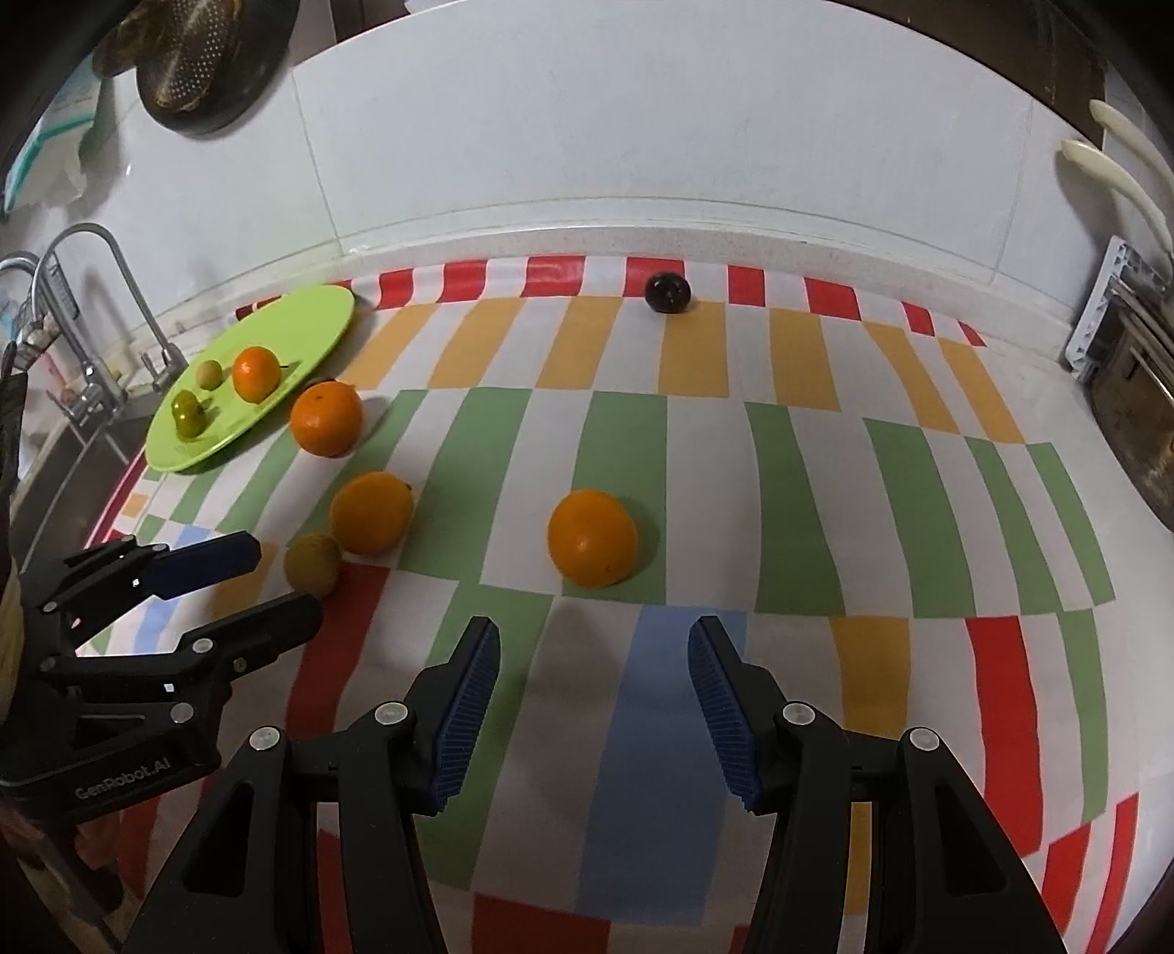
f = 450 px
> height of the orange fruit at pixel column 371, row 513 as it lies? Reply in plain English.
I'd say 1.1 in.
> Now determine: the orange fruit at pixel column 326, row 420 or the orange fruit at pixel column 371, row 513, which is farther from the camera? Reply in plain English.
I think the orange fruit at pixel column 326, row 420.
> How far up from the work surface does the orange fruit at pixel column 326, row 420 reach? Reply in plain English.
It stands 1.3 in high.
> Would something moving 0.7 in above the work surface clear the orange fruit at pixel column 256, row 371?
No.
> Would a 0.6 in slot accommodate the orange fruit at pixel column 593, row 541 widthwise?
No.
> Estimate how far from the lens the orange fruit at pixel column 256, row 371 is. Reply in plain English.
Maybe 9.0 in.
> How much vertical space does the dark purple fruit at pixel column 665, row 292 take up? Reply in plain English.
It's 0.9 in tall.
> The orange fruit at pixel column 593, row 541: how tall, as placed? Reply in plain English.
It's 1.0 in tall.
